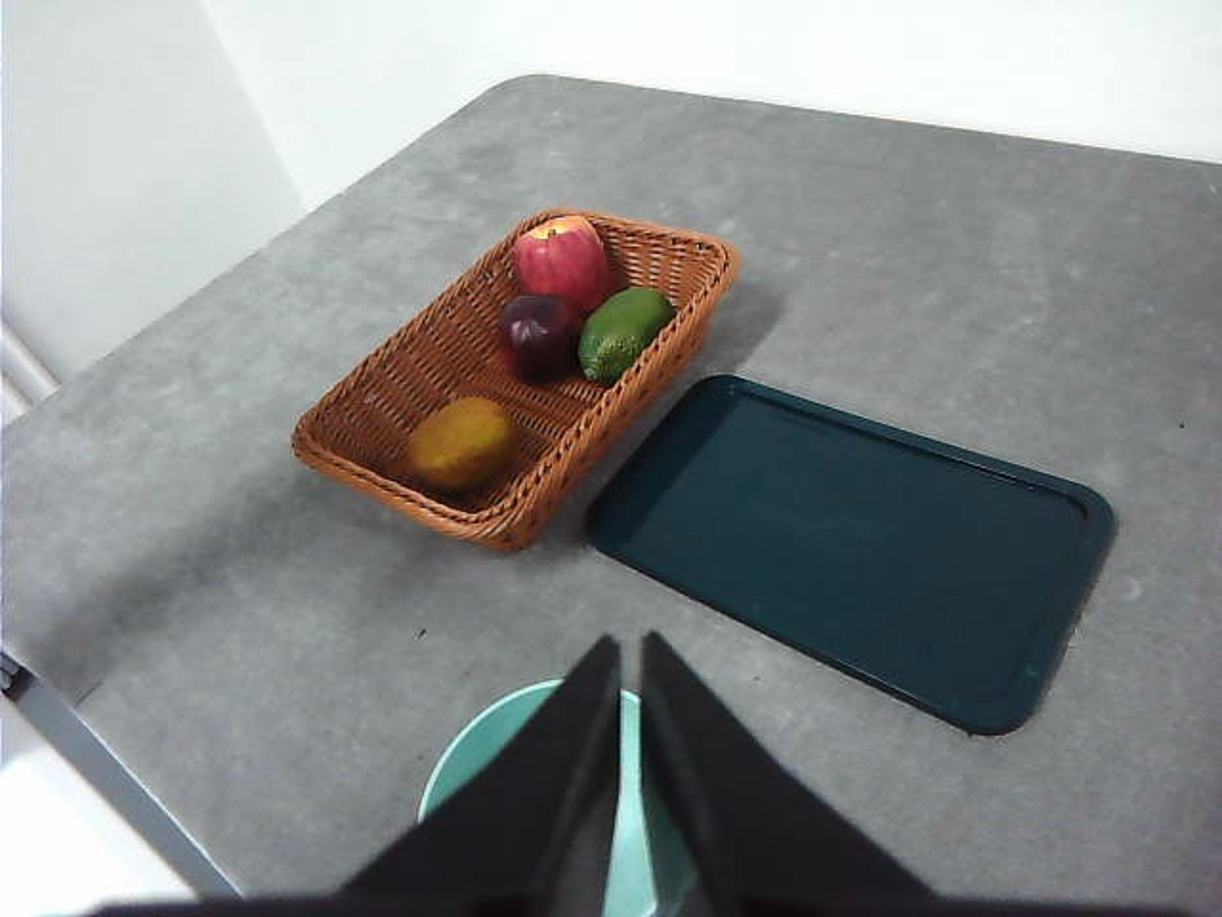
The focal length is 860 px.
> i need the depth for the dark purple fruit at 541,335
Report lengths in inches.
22.9 in from the camera.
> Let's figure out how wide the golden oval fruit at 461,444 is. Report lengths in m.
My estimate is 0.071 m.
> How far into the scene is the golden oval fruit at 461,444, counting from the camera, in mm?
About 536 mm from the camera.
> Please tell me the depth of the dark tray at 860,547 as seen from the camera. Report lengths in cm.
Maybe 48.6 cm.
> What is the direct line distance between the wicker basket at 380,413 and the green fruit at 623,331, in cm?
It comes to 18.0 cm.
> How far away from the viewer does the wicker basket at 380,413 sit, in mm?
About 601 mm.
